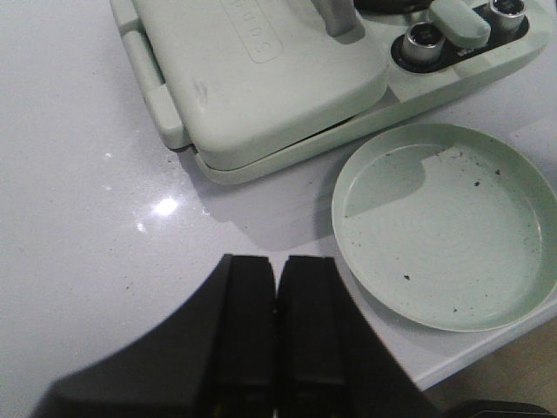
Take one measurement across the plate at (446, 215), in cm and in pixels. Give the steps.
Actual span ≈ 18.2 cm
Edge pixels: (444, 124), (444, 329)
Span in the image = 329 − 124 = 205 px
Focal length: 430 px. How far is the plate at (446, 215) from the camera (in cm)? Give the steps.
Depth = focal length × actual span / span in the image = 430 × 18.2 / 205 = 38.2 cm
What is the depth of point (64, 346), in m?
0.341
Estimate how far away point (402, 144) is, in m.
0.401
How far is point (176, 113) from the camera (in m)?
0.338
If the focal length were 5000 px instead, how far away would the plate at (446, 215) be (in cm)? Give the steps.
Depth = focal length × actual span / span in the image = 5000 × 18.2 / 205 = 443.9 cm
